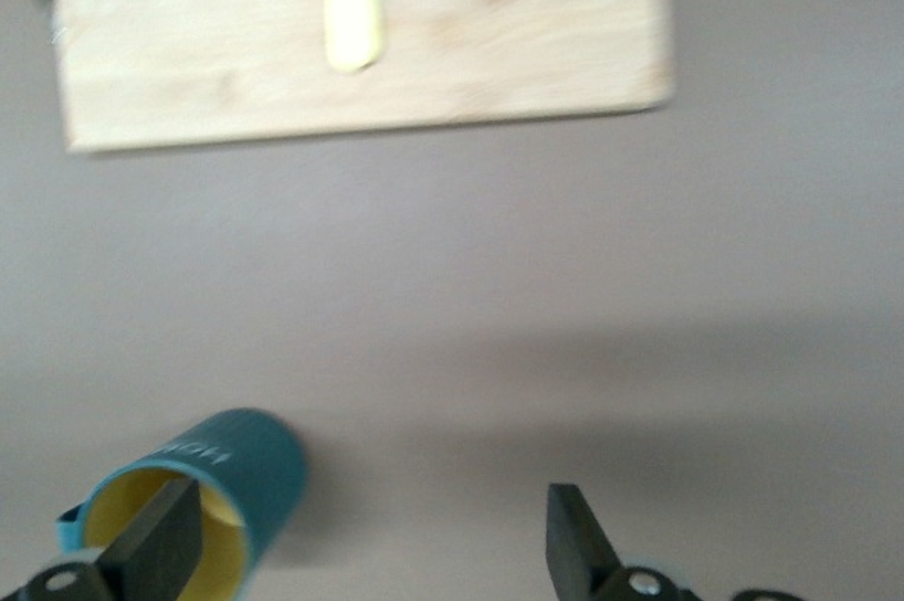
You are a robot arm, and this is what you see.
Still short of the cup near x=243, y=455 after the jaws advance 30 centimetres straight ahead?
No.
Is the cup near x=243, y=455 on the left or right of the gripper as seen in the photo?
That's left.
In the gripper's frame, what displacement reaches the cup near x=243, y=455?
The gripper should go 7.8 centimetres to the left, 4.5 centimetres down and 13.4 centimetres forward.
